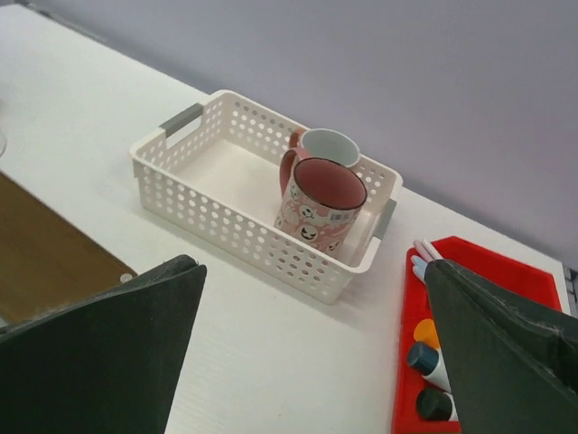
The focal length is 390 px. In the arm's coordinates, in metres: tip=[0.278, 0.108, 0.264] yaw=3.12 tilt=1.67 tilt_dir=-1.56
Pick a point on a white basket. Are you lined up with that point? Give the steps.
White basket: pixel (204, 174)
Where the gripper would land if lowered vertically: below the picture
Error right in the picture ≈ -0.097 m
Error up in the picture ≈ 0.339 m
Picture right, in the arm's axes = (cos(yaw), sin(yaw)) = (cos(3.12), sin(3.12)) = (-1.000, 0.022)
Picture up, in the arm's axes = (-sin(yaw), cos(yaw)) = (-0.022, -1.000)
Move = error right · picture right + error up · picture up = -0.097 · (-1.000, 0.022) + 0.339 · (-0.022, -1.000) = (0.090, -0.341) m
Goal = tip + move = (0.278, 0.108) + (0.090, -0.341) = (0.368, -0.233) m
Distance to move = √(0.090² + (-0.341)²) = 0.353 m
Lined up (within 0.02 m)? 0.353 ≥ 0.02, so no
